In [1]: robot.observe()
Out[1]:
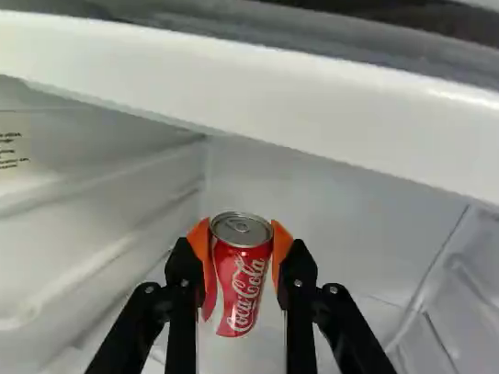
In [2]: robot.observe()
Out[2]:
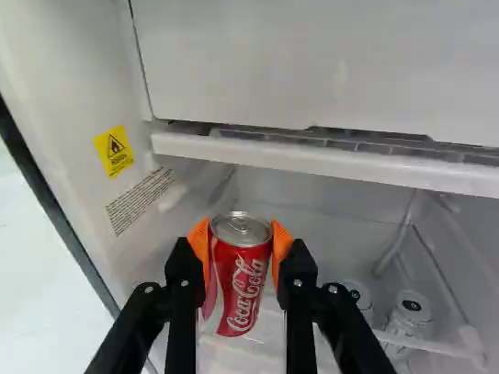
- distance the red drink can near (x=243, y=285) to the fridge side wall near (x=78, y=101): 17.3 centimeters
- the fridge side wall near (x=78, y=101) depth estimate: 13.4 centimeters
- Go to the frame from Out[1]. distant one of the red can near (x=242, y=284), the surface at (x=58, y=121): the red can near (x=242, y=284)
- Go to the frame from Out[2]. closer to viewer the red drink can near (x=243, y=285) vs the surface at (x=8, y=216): the red drink can near (x=243, y=285)
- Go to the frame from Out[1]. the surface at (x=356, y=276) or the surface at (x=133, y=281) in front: the surface at (x=133, y=281)
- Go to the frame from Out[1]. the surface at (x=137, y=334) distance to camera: 9.7 centimeters
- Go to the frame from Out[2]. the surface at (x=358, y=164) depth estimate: 15.5 centimeters
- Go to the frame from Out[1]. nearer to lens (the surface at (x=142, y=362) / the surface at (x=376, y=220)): the surface at (x=142, y=362)
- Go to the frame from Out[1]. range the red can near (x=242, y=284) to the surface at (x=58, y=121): 17.2 centimeters
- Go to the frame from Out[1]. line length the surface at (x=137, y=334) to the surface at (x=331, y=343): 9.9 centimeters
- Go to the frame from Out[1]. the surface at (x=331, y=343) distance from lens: 11.6 centimeters
